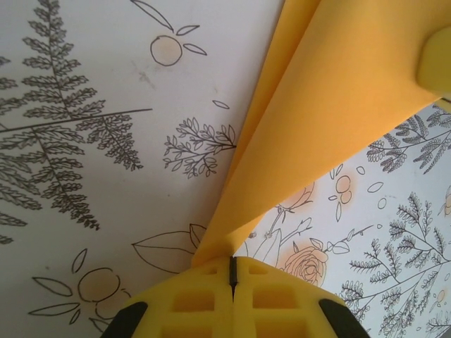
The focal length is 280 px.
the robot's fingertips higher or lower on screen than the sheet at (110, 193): lower
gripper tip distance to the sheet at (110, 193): 4.8 centimeters
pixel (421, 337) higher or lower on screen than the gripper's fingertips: lower
